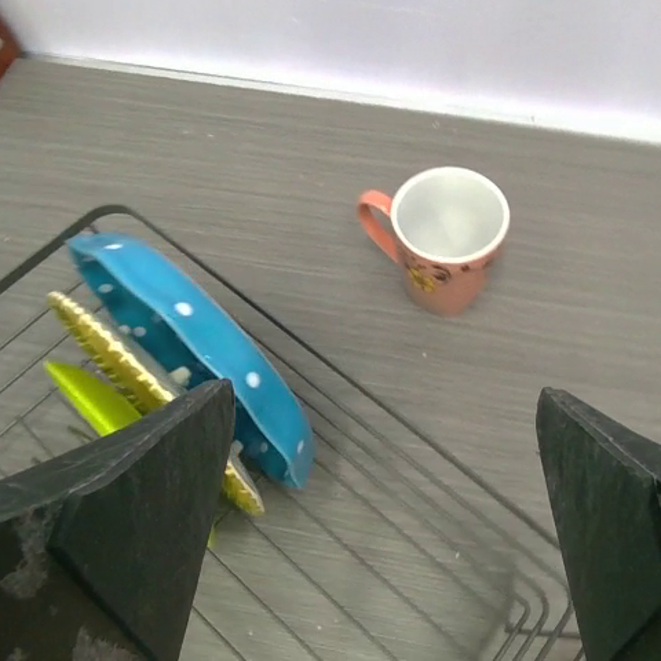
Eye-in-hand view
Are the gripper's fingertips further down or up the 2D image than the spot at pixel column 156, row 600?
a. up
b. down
a
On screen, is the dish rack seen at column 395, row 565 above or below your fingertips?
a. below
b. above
a
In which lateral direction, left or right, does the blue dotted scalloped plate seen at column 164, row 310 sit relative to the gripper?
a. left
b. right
a
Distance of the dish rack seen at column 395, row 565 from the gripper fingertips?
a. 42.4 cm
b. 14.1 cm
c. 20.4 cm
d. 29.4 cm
d
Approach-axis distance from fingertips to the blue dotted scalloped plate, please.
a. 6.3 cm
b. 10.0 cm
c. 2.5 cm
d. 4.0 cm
b
